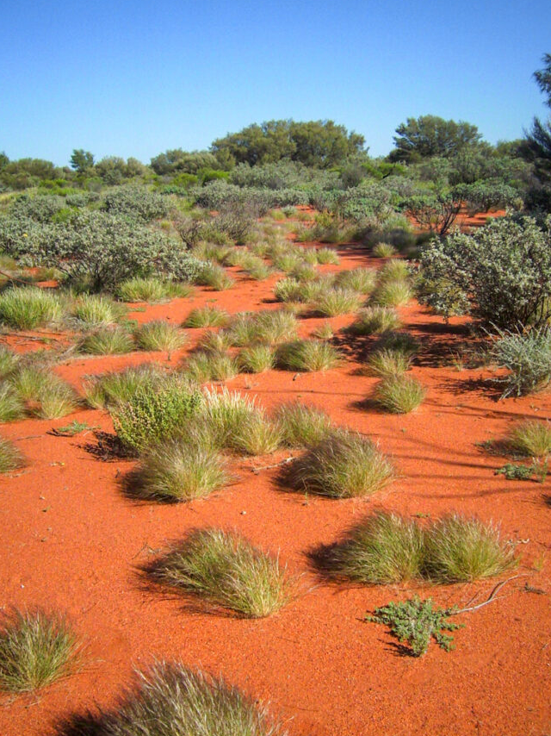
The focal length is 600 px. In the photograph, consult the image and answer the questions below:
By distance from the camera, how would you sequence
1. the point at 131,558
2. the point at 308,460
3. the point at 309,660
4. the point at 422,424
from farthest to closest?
the point at 422,424 > the point at 308,460 > the point at 131,558 > the point at 309,660

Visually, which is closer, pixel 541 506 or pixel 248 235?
pixel 541 506

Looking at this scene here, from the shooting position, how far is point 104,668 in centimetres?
323

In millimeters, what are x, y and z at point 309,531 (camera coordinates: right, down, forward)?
(261, 1247, 4538)

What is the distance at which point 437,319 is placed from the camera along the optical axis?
11.1 metres

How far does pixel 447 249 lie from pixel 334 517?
5.39 m

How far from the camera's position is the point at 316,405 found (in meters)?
7.10

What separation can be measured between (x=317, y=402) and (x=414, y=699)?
15.3ft

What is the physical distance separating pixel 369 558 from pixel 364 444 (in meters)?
1.55

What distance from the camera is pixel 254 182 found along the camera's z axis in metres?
38.2

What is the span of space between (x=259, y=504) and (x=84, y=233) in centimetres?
1025

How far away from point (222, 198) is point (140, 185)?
11485mm

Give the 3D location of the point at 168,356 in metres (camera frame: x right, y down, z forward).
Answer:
(-1.72, -0.19, 9.66)

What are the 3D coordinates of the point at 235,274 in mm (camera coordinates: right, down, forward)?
(-1113, -2611, 16703)

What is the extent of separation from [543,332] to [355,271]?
6821 millimetres

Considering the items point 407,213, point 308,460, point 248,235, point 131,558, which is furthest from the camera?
point 407,213

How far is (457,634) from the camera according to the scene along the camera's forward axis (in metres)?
3.28

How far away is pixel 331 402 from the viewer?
24.0ft

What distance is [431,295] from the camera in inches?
346

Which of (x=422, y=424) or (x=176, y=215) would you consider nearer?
(x=422, y=424)

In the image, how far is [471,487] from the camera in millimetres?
4984

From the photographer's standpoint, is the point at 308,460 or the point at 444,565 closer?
the point at 444,565

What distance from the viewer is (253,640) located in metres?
3.41
